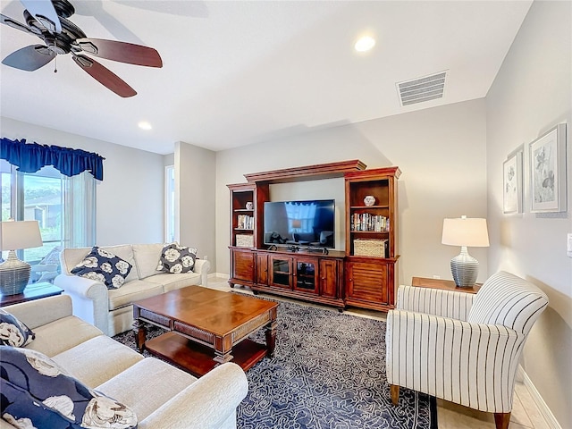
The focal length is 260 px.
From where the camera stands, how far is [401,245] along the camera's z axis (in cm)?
348

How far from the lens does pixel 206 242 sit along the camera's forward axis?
201 inches

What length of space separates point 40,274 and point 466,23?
5890mm

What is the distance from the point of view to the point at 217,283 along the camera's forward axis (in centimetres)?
482

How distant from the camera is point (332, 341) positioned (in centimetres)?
253

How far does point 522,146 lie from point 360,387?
7.10ft

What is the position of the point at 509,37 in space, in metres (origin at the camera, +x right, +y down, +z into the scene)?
(1.77, -1.40, 2.02)

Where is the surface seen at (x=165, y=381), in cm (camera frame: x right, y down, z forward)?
(-60, 83, 127)

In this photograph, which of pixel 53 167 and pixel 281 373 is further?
pixel 53 167

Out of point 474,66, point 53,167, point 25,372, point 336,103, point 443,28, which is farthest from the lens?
point 53,167

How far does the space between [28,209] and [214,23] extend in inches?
157

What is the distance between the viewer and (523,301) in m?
1.37

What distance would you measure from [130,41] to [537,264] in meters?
3.43

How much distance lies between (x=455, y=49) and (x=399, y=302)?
7.25ft

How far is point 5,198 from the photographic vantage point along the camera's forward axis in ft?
11.5

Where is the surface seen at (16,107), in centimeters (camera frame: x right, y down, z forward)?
(-338, -134, 320)

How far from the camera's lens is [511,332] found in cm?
135

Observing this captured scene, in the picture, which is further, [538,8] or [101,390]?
[538,8]

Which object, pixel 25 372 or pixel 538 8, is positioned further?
pixel 538 8

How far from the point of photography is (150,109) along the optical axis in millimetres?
3281

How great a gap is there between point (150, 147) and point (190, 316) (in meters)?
4.17

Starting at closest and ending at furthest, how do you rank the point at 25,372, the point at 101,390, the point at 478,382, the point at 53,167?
1. the point at 25,372
2. the point at 101,390
3. the point at 478,382
4. the point at 53,167

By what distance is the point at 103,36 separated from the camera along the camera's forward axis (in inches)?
79.1
